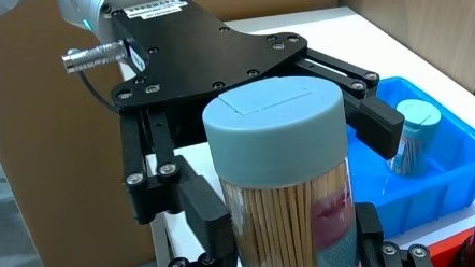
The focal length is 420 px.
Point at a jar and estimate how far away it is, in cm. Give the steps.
Pixel: (279, 187)
Opposite edges: (225, 200), (350, 189)
Apparent size = √((350 − 225)² + (200 − 189)²) = 125 px
True size ≈ 4.1 cm
Depth = focal length × true size ÷ apparent size = 420 × 4.1 ÷ 125 = 13.8 cm
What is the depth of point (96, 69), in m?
0.756
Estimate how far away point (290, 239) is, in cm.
13.1
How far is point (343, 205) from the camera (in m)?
0.138
